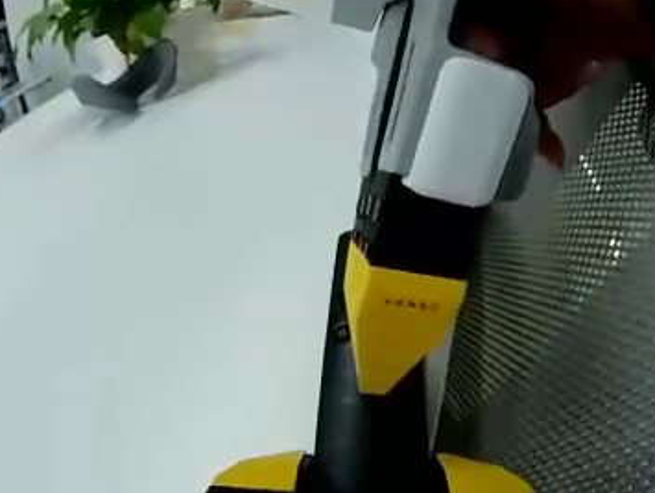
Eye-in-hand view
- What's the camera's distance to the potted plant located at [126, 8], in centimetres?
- About 45.7 centimetres
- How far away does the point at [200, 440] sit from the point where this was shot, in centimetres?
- About 13.2 centimetres
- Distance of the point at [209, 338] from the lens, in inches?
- About 6.7 inches
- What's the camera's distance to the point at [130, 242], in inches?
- About 9.4 inches
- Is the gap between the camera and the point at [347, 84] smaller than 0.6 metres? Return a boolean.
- True
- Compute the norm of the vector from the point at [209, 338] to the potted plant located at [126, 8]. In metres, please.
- About 0.561 metres
